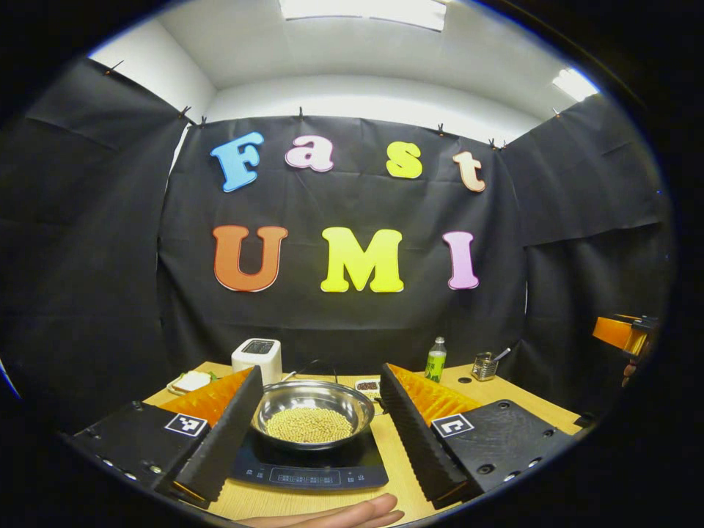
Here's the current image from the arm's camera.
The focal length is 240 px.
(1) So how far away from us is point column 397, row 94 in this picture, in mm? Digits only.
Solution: 1127
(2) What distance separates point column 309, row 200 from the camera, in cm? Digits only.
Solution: 95.2
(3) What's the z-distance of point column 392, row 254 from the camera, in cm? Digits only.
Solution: 98.3
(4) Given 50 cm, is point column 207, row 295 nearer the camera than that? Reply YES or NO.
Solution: NO.
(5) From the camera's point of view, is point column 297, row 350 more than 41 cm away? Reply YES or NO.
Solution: YES.
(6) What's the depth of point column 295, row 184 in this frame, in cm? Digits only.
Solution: 95.0
